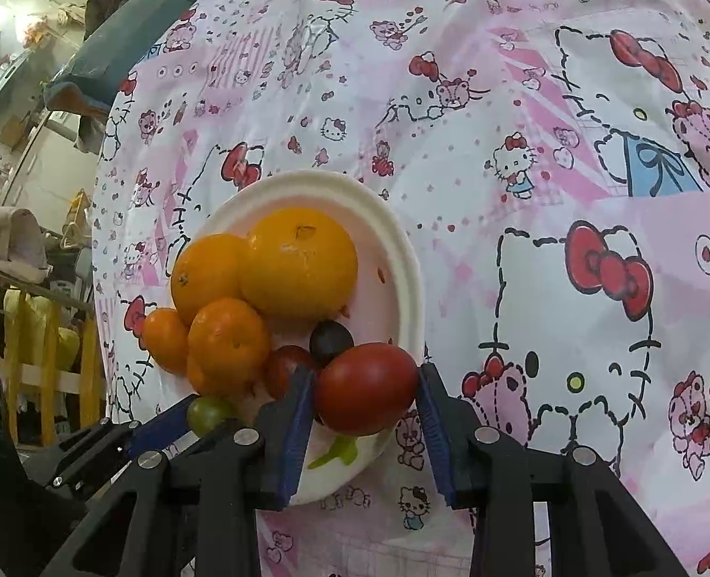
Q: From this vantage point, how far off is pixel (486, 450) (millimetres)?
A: 68 mm
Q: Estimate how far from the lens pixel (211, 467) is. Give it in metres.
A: 0.066 m
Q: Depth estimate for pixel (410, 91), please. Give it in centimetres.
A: 18.6 cm
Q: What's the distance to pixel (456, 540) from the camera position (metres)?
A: 0.113 m
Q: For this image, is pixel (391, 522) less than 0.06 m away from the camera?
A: no
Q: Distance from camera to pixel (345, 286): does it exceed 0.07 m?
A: yes
